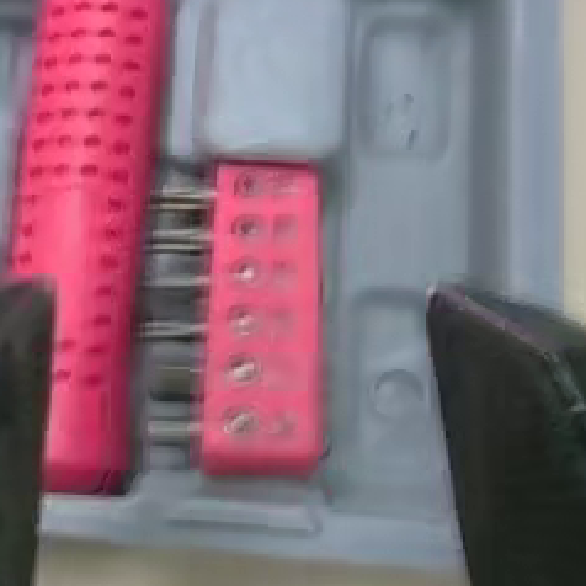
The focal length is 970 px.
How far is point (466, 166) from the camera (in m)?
0.146
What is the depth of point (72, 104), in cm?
14.5
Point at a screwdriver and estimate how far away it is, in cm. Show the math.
Position in the image: (94, 104)
Endpoints: (28, 100), (158, 112)
Apparent size = √((158 - 28)² + (112 - 100)²) = 131 px
Actual size ≈ 2.0 cm
Distance = focal length × actual size / apparent size = 970 × 2.0 / 131 = 14.8 cm
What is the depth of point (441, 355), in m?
0.114
